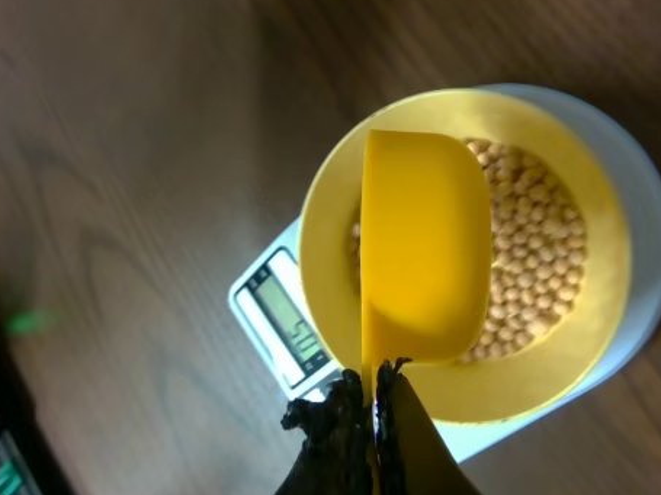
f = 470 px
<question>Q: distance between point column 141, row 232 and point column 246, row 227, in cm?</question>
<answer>9.3</answer>
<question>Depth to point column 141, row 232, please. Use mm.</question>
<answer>348</answer>
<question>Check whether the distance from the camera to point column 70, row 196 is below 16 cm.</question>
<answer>No.</answer>
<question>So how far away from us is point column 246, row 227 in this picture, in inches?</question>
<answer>12.0</answer>
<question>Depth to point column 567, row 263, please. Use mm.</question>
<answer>179</answer>
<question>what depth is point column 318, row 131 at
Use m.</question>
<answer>0.278</answer>
